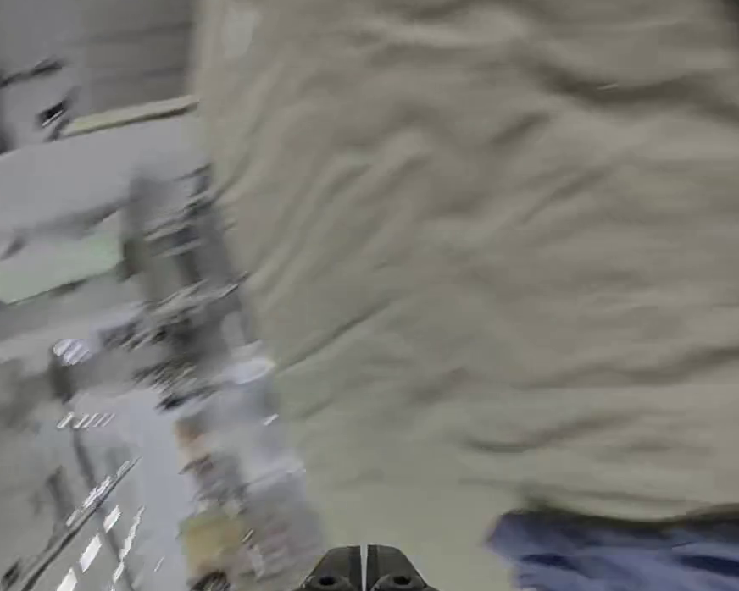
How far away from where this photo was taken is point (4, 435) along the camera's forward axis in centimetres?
625.2

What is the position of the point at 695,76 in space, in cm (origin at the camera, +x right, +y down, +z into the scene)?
(16.0, -11.2, 19.0)

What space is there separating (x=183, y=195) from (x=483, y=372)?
413.6 cm

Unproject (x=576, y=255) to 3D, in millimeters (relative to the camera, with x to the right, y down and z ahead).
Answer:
(132, -27, 290)

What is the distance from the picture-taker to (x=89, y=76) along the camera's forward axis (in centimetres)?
103.6

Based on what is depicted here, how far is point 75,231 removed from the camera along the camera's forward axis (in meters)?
3.772

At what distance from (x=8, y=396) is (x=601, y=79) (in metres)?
8.821

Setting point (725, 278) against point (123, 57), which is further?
point (123, 57)

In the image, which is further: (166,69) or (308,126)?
(166,69)

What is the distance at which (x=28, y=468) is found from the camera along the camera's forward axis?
6.301 m

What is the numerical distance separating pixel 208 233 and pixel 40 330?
3.055 meters

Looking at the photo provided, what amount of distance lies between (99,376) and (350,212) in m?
7.951

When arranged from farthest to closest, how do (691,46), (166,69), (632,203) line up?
(166,69)
(632,203)
(691,46)

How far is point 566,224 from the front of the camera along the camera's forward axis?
0.960ft

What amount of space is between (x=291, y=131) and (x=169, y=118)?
2.553 meters

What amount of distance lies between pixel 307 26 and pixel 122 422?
793.8 centimetres

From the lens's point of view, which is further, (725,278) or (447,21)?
(447,21)

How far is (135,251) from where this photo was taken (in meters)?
3.316

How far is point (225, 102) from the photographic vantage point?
91.7 centimetres

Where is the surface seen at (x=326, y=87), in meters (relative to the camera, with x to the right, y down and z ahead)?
(-0.049, -0.245, 0.535)

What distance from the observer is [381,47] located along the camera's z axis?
0.422 metres

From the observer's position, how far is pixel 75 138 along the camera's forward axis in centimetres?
248.1

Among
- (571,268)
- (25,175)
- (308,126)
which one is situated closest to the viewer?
(571,268)
